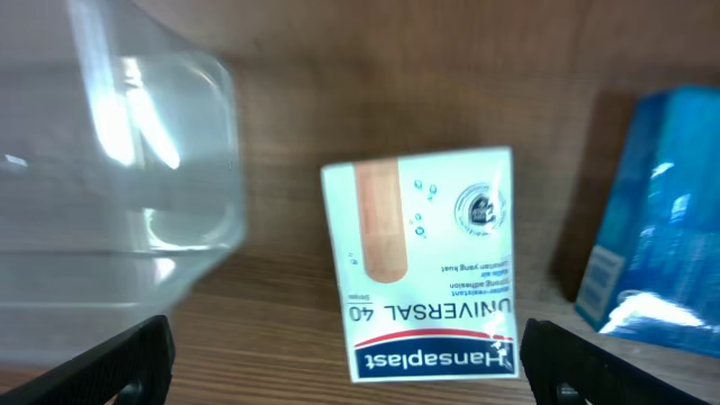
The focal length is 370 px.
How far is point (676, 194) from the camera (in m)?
0.151
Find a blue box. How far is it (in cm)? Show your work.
Pixel: (648, 297)
Edges: (647, 97), (647, 341)
Size in pixels = 341 - 97 = 244 px
Physical size ~ 11.1 cm
Depth = focal length * physical size / size in pixels = 370 * 11.1 / 244 = 16.8 cm
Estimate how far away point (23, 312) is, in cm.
24.3
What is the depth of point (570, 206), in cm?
18.7
